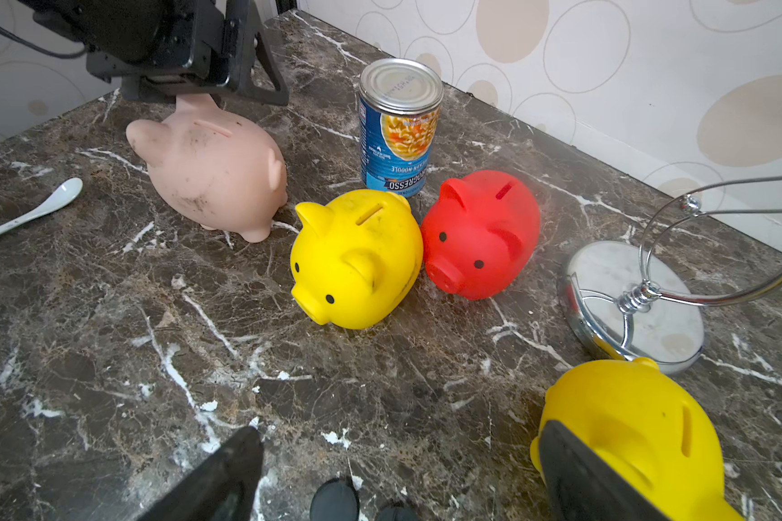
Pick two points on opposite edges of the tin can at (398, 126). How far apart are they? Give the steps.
Physical size ≈ 7.7 cm
Edges: (360, 119), (434, 133)
Size in pixels = sqrt((434 - 360)^2 + (133 - 119)^2) = 75 px
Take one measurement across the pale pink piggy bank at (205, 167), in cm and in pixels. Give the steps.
Physical size ≈ 9.5 cm
Edges: (179, 212), (238, 115)
Size in pixels = sqrt((238 - 179)^2 + (212 - 115)^2) = 114 px
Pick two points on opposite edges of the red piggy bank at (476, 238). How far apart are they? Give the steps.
Physical size ≈ 11.0 cm
Edges: (448, 292), (510, 175)
Size in pixels = sqrt((510 - 448)^2 + (292 - 175)^2) = 132 px
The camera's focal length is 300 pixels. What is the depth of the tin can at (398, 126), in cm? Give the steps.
Depth = focal length * physical size / size in pixels = 300 * 7.7 / 75 = 30.8 cm
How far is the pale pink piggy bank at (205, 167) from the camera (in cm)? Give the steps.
Depth = focal length * physical size / size in pixels = 300 * 9.5 / 114 = 25.0 cm
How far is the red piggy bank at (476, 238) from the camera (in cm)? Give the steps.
Depth = focal length * physical size / size in pixels = 300 * 11.0 / 132 = 25.0 cm
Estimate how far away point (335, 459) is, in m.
0.238
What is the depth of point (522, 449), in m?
0.256
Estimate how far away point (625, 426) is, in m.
0.177
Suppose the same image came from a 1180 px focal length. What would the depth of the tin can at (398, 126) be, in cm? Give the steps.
Depth = focal length * physical size / size in pixels = 1180 * 7.7 / 75 = 121.1 cm
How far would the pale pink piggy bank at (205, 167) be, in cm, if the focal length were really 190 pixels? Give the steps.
Depth = focal length * physical size / size in pixels = 190 * 9.5 / 114 = 15.8 cm
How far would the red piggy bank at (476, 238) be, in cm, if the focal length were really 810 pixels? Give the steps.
Depth = focal length * physical size / size in pixels = 810 * 11.0 / 132 = 67.5 cm
